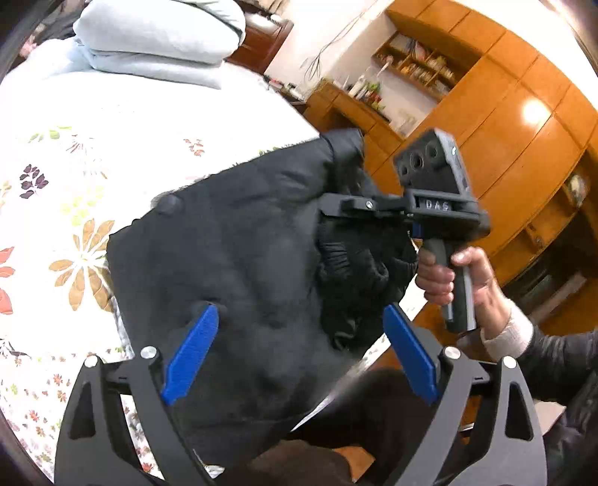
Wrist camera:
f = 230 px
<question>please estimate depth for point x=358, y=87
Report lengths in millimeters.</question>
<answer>1795 mm</answer>
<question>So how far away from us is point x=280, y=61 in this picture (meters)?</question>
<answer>1.587 m</answer>
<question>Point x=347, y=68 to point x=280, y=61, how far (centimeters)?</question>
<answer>77.7 cm</answer>
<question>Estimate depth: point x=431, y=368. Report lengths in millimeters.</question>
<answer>64 mm</answer>
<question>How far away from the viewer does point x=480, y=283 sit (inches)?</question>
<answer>6.7 in</answer>
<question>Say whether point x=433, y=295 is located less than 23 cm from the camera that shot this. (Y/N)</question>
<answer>Y</answer>
